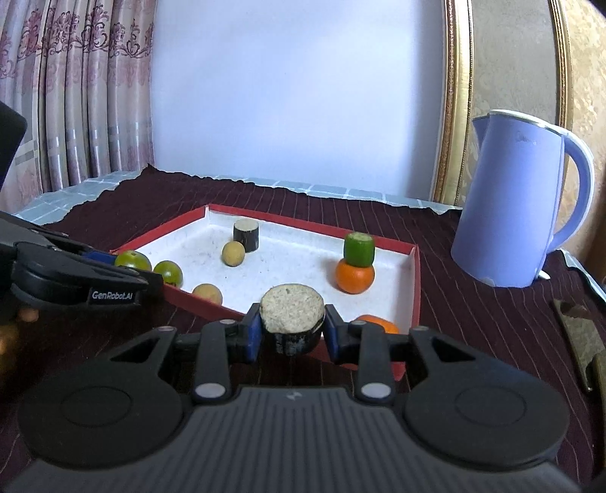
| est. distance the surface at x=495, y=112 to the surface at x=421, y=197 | 571mm. |
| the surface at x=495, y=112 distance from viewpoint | 266mm. |
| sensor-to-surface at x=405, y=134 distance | 764mm. |
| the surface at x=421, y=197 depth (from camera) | 819mm. |
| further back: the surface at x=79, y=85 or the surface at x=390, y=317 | The surface at x=79, y=85. |
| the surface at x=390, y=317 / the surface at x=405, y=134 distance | 690mm. |
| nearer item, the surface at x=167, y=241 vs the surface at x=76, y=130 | The surface at x=167, y=241. |
